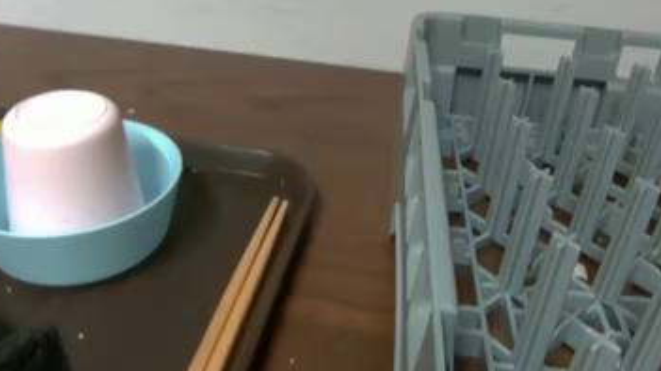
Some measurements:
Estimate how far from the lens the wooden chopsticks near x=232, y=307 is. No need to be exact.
0.32m
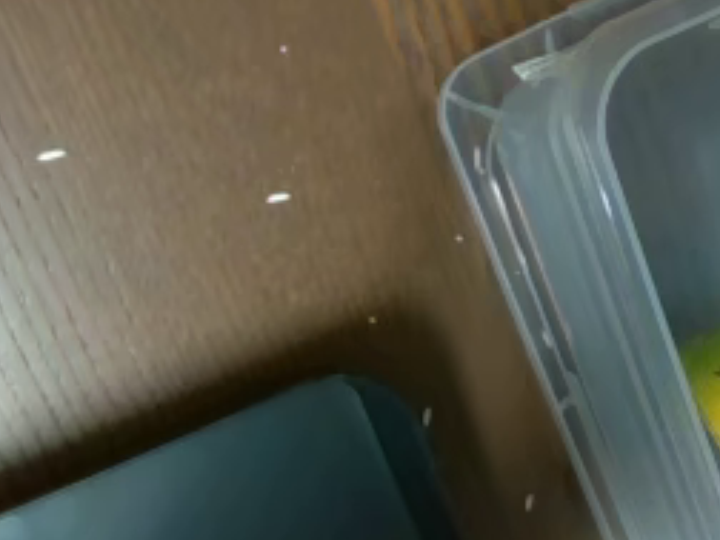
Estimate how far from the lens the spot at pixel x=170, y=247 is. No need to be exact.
0.29m
